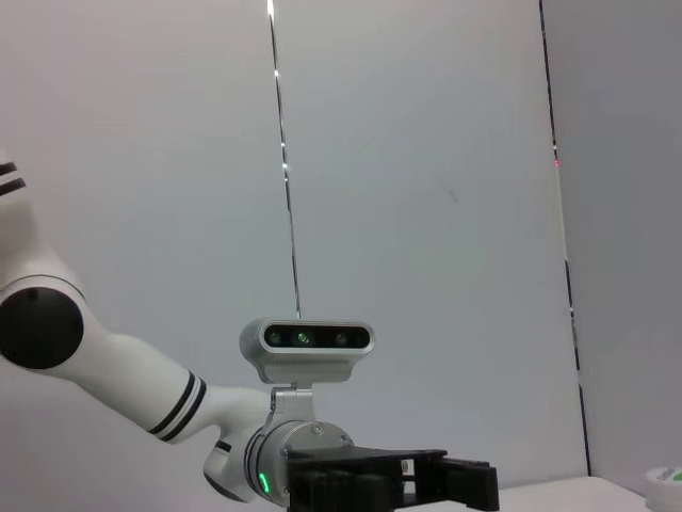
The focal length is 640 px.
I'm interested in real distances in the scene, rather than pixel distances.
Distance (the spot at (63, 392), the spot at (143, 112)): 35.9cm
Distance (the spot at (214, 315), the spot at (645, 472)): 58.0cm
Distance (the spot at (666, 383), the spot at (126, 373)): 61.0cm
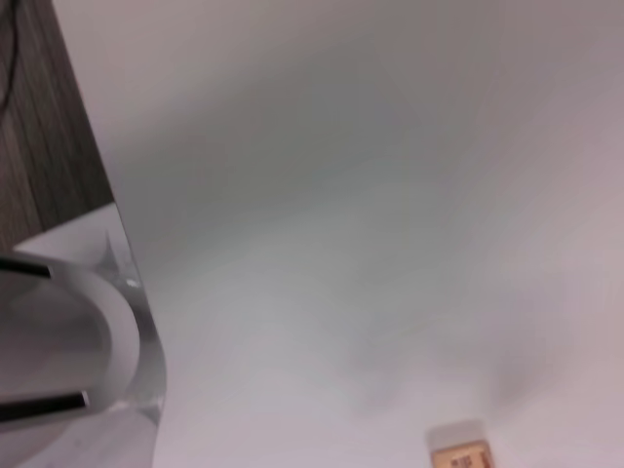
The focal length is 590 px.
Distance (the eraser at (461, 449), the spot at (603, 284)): 8.7cm
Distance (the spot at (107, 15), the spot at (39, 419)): 44.0cm
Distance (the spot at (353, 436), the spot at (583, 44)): 19.4cm
